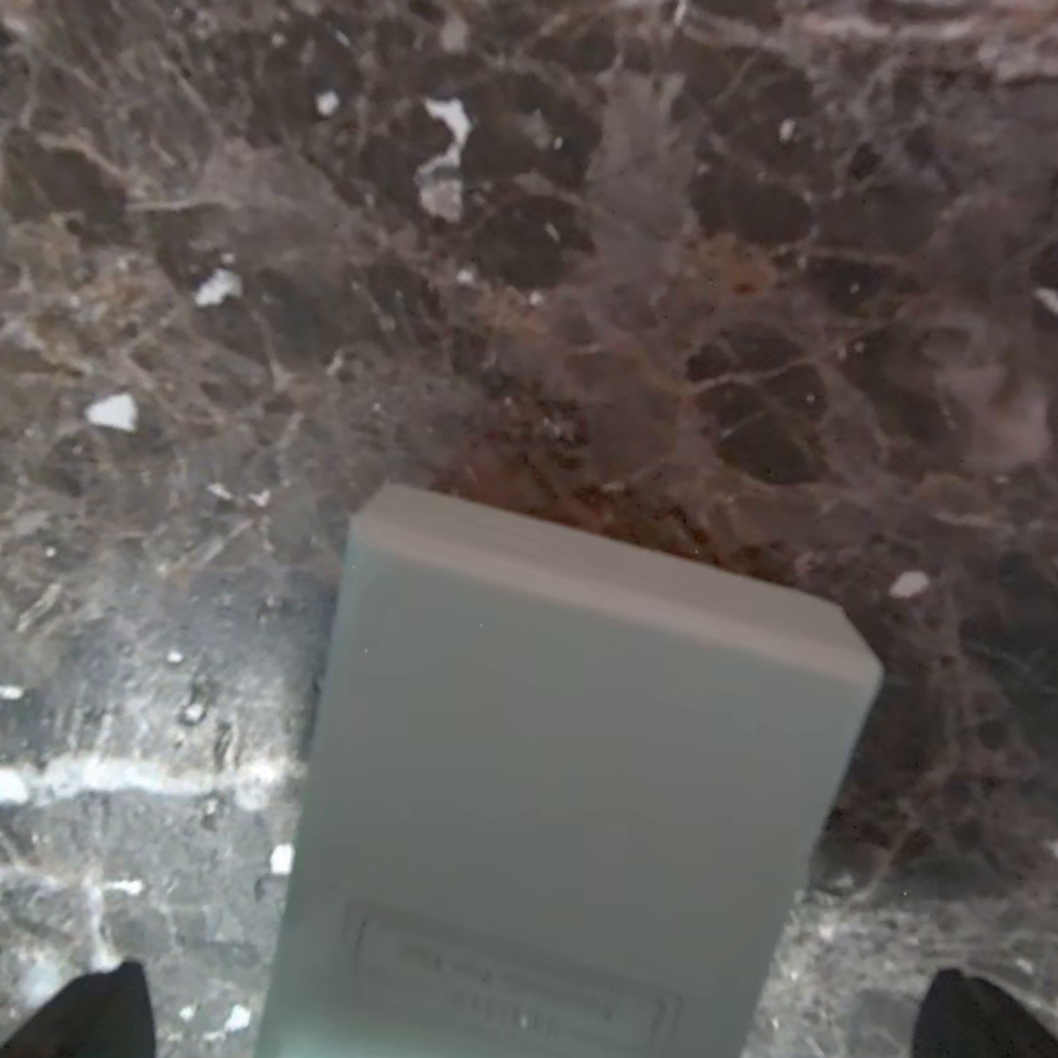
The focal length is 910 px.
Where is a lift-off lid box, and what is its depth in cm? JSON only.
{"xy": [561, 807], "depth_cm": 9.0}
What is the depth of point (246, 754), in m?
0.122
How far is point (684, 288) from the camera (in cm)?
10.7
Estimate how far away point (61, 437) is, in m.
0.116
